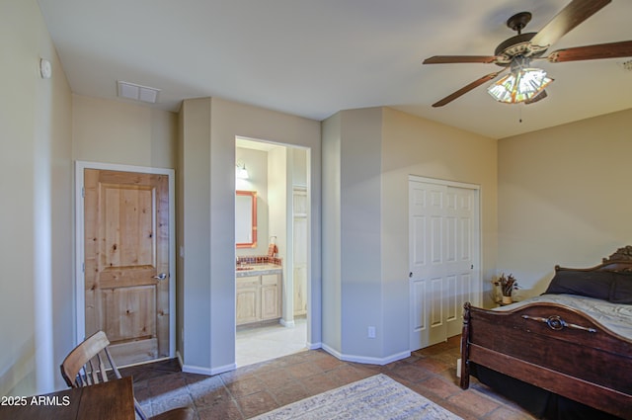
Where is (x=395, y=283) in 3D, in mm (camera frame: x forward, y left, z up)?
(3430, -887, -815)

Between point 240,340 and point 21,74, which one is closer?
point 21,74

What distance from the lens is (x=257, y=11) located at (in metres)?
1.84

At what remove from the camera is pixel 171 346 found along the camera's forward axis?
3.43 m

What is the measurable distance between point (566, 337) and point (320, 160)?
281 cm

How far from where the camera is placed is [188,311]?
10.2 feet

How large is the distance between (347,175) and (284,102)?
1.03 m

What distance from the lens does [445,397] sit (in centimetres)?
265

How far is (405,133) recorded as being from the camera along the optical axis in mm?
3580

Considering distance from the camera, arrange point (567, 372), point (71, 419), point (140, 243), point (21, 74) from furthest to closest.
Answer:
1. point (140, 243)
2. point (567, 372)
3. point (21, 74)
4. point (71, 419)

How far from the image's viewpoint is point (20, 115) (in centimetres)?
150

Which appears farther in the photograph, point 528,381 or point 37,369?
point 528,381

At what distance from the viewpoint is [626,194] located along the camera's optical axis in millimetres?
3459

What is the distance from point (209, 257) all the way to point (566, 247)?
4.31m

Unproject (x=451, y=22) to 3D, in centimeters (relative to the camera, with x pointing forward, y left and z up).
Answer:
(192, -85, 117)

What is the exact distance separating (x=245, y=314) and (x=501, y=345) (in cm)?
312

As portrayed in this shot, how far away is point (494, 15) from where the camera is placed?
185cm

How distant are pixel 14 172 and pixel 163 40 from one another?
1.27m

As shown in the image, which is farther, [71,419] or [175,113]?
[175,113]

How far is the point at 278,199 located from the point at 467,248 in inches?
112

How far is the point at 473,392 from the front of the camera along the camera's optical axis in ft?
8.92

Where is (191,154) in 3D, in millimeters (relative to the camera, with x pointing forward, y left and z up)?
(3141, 1276, 565)

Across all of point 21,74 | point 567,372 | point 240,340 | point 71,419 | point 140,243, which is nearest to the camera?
point 71,419
